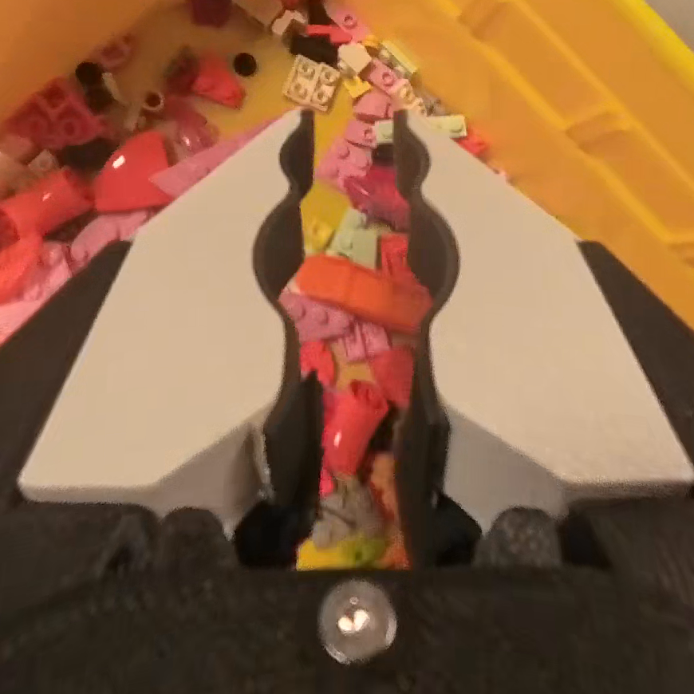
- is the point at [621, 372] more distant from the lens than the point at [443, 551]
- No
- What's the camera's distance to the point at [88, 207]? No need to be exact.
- 21 centimetres
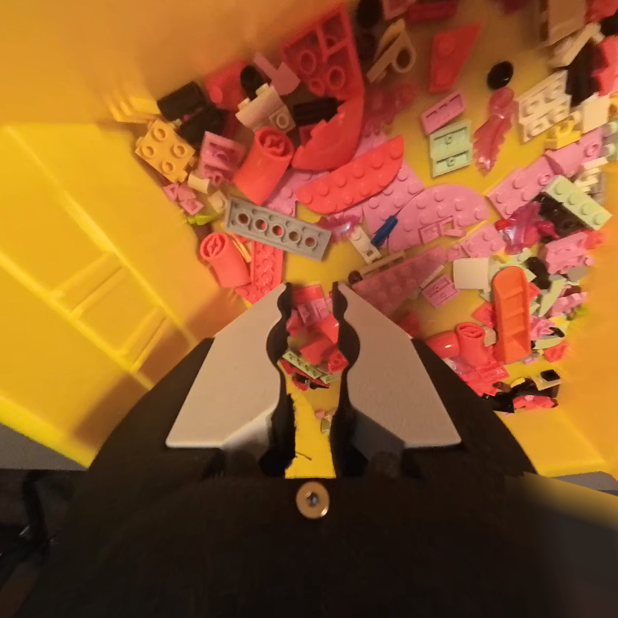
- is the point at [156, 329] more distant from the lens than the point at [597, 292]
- No
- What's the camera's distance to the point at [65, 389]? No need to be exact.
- 7 centimetres
